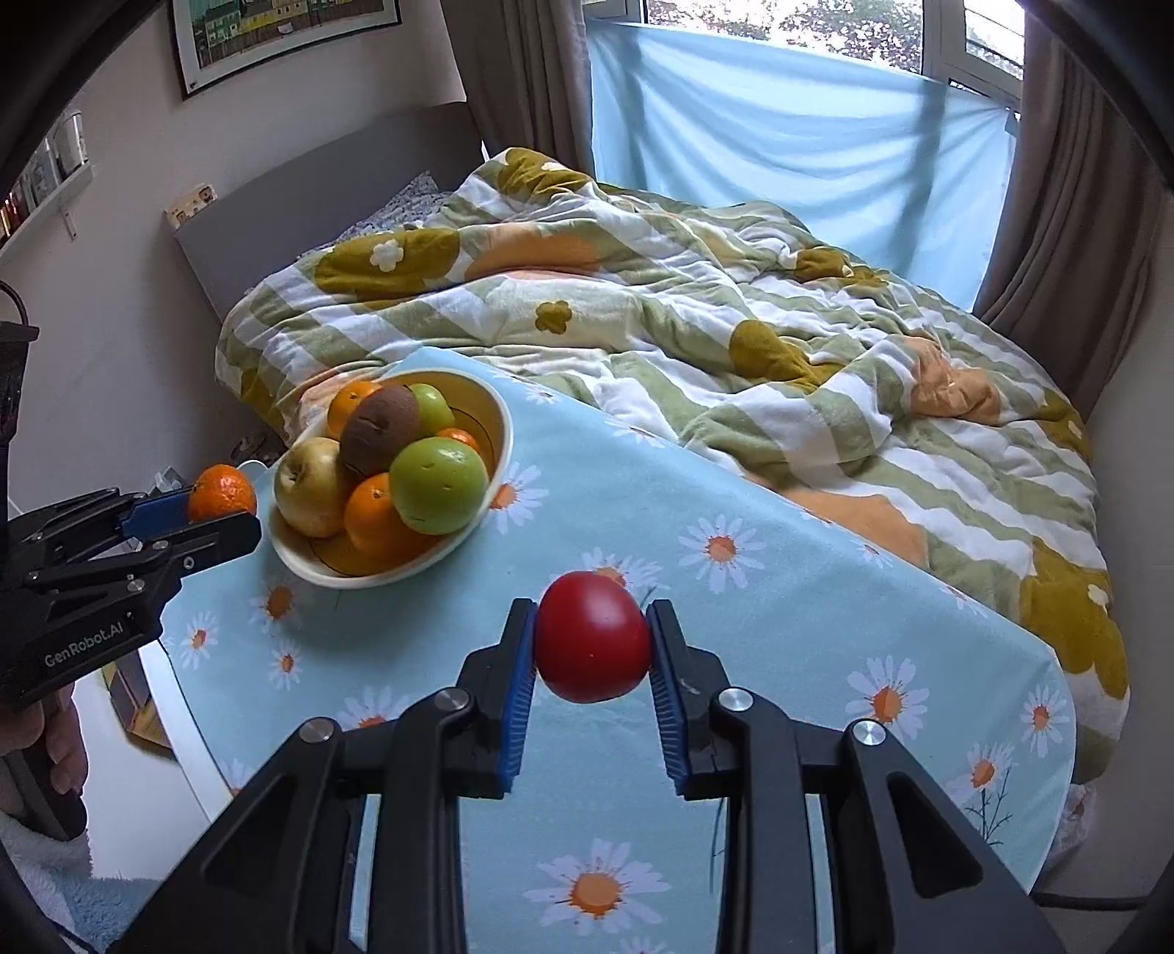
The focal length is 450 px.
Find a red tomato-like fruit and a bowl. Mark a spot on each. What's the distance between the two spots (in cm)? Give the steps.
Red tomato-like fruit: at (593, 650), depth ≈ 9.9 cm
Bowl: at (478, 409), depth ≈ 33.8 cm
Offset in the image plane ≈ 13.6 cm
Depth offset = 33.8 - 9.9 = 23.9 cm
Total distance = sqrt(offset in the image plane^2 + depth offset^2) = sqrt(13.6^2 + 23.9^2) = 27.5 cm
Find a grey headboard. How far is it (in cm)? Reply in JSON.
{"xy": [250, 233], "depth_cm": 79.3}
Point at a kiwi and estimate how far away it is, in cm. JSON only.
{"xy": [385, 422], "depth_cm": 26.1}
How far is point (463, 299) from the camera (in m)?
0.748
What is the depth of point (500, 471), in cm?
27.9
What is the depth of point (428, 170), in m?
1.130
